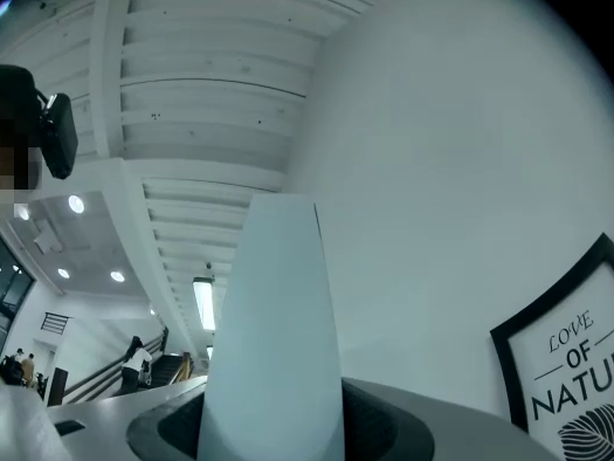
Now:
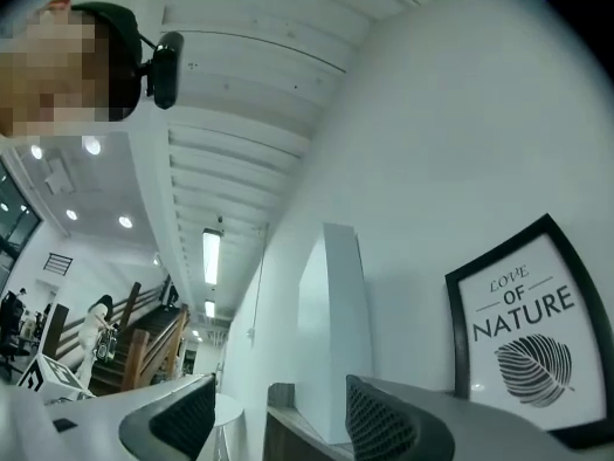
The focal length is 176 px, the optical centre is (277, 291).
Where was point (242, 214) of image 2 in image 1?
[229, 257]
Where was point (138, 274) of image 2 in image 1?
[135, 328]
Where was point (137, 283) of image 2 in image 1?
[135, 337]
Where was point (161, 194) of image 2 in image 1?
[145, 248]
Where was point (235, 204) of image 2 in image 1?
[221, 248]
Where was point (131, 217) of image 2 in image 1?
[122, 270]
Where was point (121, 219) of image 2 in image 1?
[112, 274]
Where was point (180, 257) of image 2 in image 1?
[174, 307]
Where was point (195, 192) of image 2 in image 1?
[179, 242]
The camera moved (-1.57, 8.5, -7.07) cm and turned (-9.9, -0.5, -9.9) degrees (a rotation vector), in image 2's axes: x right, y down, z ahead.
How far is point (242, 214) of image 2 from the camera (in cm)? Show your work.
Same point in image 1: (229, 257)
Lens distortion: small
Corrected for the turn = (229, 257) rotated by (9.9, 0.5, 9.9) degrees = (238, 216)
Shift in x = 238 − 242 = -4 px, too small to triangulate
Depth ≈ 185.8 cm
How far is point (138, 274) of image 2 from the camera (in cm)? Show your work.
Same point in image 1: (135, 328)
Lens distortion: too large to triangulate
Depth ≈ 389.4 cm
